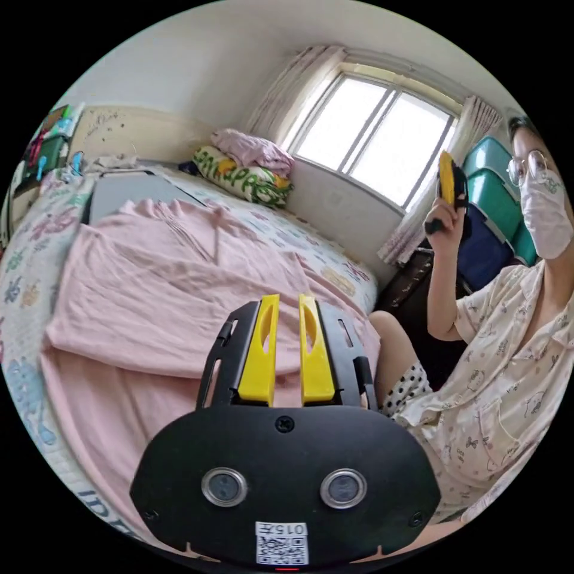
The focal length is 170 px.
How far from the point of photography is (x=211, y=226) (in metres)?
0.580

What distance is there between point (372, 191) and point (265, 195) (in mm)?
1184

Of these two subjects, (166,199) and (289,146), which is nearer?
(166,199)

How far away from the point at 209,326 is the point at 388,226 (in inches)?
71.76

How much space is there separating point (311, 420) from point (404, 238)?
1656 millimetres

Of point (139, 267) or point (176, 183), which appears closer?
point (139, 267)

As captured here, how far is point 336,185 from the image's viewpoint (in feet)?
5.264

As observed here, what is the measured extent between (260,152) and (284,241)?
1149 mm

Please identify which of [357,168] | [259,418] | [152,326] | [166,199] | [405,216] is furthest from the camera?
[357,168]

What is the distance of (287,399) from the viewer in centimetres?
22.5

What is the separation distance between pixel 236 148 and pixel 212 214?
1.333 metres

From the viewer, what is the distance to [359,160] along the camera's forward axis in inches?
62.16

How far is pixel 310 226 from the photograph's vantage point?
1.792 meters

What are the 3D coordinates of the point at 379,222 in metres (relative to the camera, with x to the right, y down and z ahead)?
(0.939, -0.734, 1.502)

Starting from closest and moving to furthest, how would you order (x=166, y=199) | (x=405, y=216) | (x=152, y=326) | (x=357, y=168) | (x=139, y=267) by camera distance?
(x=152, y=326), (x=139, y=267), (x=166, y=199), (x=405, y=216), (x=357, y=168)

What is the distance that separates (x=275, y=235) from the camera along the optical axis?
949 millimetres

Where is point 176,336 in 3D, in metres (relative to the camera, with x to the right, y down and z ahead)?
(-0.172, 0.067, 0.219)

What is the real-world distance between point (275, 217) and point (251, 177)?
477mm

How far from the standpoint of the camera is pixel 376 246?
1.581m

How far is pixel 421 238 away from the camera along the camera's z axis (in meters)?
1.114

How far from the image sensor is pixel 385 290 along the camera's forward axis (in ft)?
4.721

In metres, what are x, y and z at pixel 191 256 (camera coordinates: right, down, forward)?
(-0.259, -0.098, 0.396)

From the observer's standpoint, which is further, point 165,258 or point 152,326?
point 165,258
